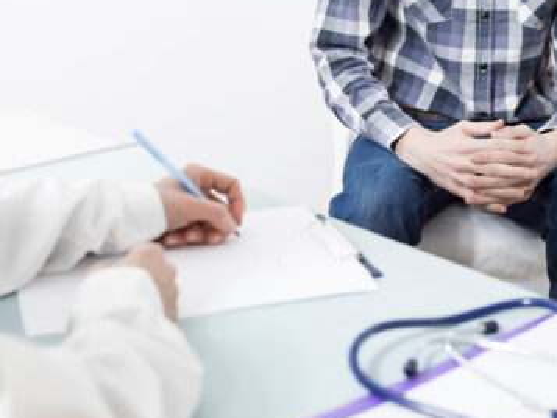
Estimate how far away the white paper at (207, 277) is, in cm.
83.0
